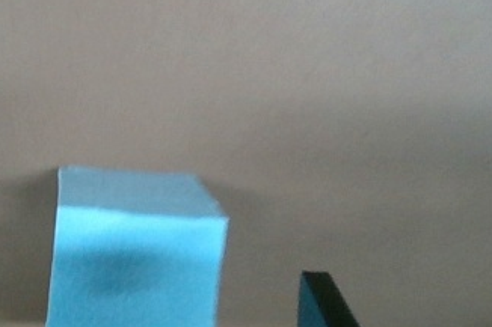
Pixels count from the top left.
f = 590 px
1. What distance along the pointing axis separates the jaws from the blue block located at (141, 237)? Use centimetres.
1.9
